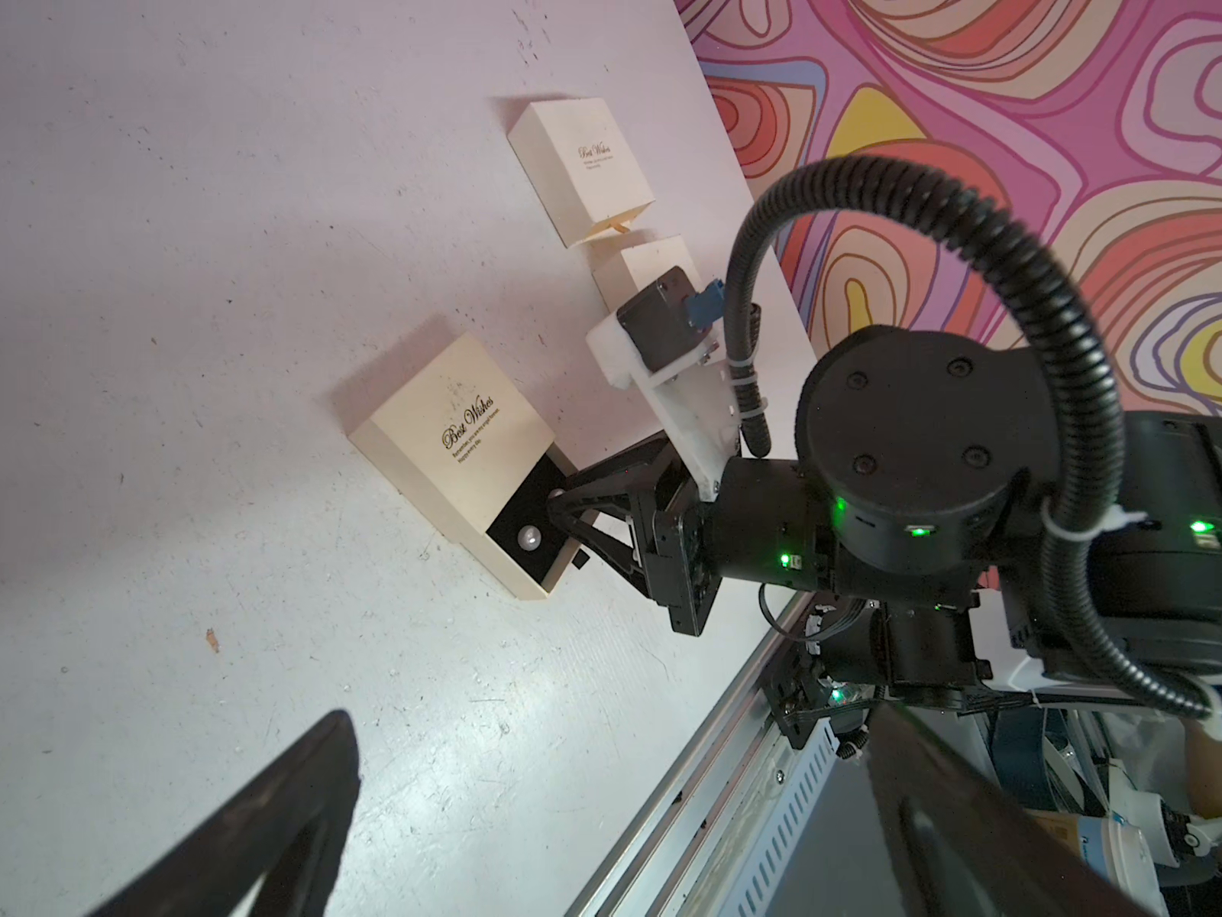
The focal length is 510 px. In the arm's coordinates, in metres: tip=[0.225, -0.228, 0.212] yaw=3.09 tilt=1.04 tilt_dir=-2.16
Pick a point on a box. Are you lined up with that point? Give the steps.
Box: pixel (565, 138)
Spot straight below the gripper: (324, 694)
Error right in the picture ~ 0.091 m
Error up in the picture ~ 0.354 m
Picture right, in the arm's axes = (cos(yaw), sin(yaw)) = (cos(3.09), sin(3.09)) = (-0.999, 0.052)
Picture up, in the arm's axes = (-sin(yaw), cos(yaw)) = (-0.052, -0.999)
Move = error right * picture right + error up * picture up = 0.091 * (-0.999, 0.052) + 0.354 * (-0.052, -0.999) = (-0.109, -0.349) m
Goal = tip + move = (0.225, -0.228) + (-0.109, -0.349) = (0.116, -0.577) m
Distance to move = sqrt((-0.109)**2 + (-0.349)**2) = 0.366 m
Lined up (within 0.02 m)? 0.366 >= 0.02, so no
